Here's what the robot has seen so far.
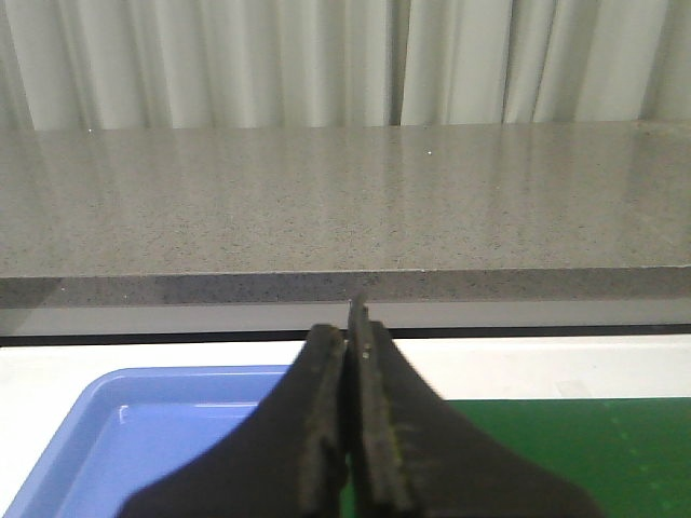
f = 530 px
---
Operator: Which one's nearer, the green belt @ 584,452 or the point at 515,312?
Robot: the green belt @ 584,452
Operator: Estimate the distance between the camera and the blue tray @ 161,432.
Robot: ~506 mm
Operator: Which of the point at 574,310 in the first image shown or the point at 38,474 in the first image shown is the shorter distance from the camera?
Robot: the point at 38,474 in the first image shown
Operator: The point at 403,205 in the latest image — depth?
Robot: ~767 mm
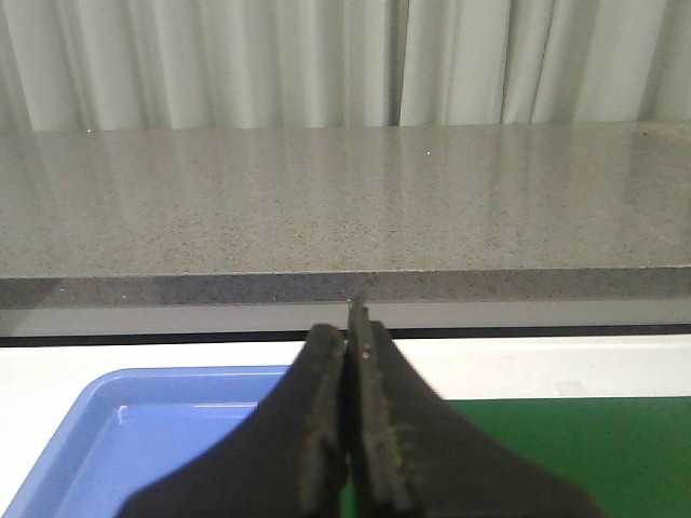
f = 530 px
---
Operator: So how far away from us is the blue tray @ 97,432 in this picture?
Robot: ~501 mm
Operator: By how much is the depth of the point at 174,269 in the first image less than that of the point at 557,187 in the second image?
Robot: 217 mm
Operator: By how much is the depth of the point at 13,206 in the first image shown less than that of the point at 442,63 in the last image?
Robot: 364 mm
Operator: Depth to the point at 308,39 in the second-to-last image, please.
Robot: ~1109 mm
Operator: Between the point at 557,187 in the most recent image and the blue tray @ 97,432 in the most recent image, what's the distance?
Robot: ~690 mm
